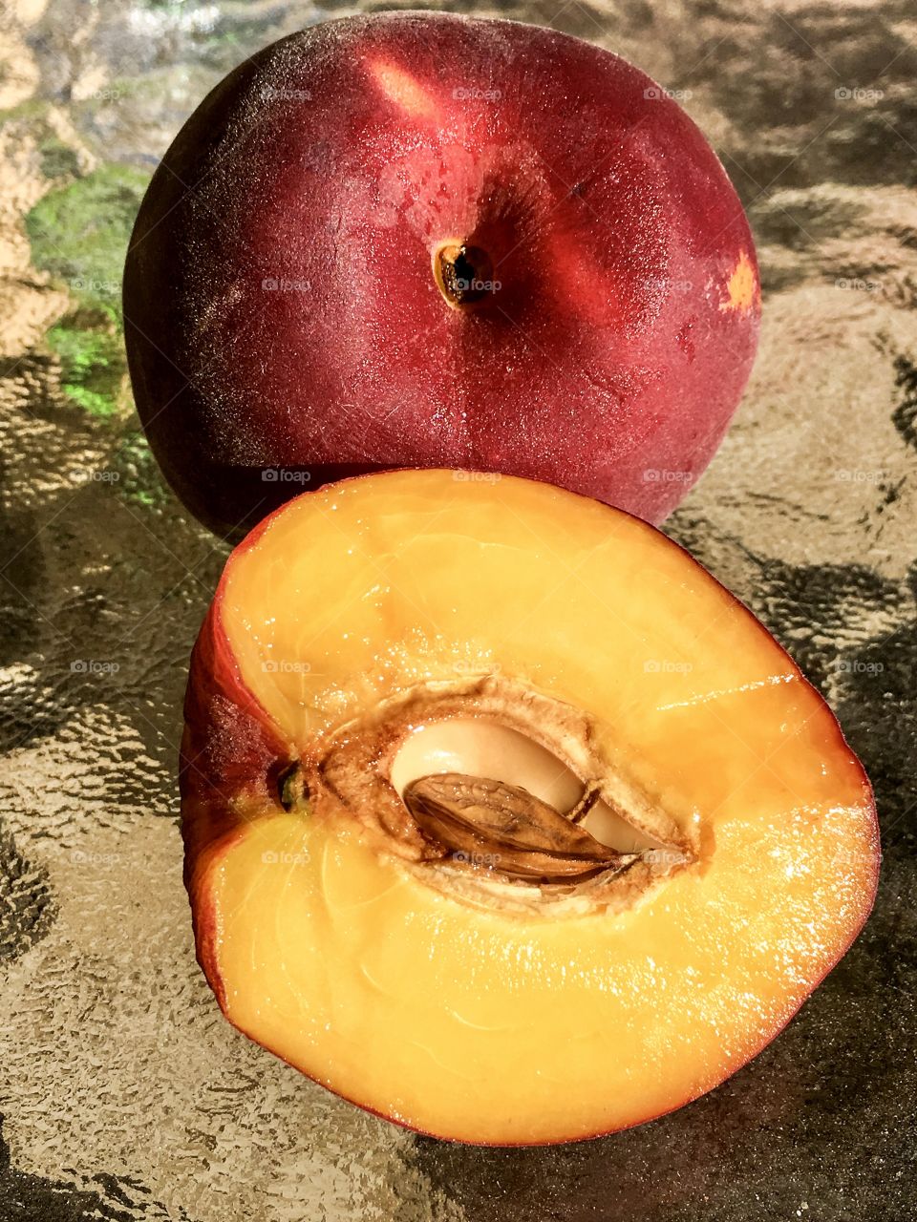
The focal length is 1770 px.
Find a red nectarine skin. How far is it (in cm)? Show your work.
Location: (365, 306)
Opposite edges: (125, 278), (756, 267)
Apparent span = √((756 - 125)² + (278 - 267)²) = 631 px
True span ≈ 6.5 cm
Depth = focal length · true span / apparent span = 1770 · 6.5 / 631 = 18.2 cm
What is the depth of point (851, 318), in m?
0.24
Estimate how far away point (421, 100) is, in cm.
18.0
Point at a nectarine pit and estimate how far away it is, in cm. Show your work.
Location: (490, 808)
Opposite edges: (282, 771), (693, 859)
Apparent span = √((693 - 282)² + (859 - 771)²) = 420 px
True span ≈ 4.2 cm
Depth = focal length · true span / apparent span = 1770 · 4.2 / 420 = 17.7 cm
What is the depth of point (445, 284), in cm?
18.6
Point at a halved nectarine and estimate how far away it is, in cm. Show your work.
Location: (510, 808)
Opposite edges: (217, 598), (789, 1013)
Apparent span = √((789 - 217)² + (1013 - 598)²) = 707 px
True span ≈ 7.0 cm
Depth = focal length · true span / apparent span = 1770 · 7.0 / 707 = 17.5 cm
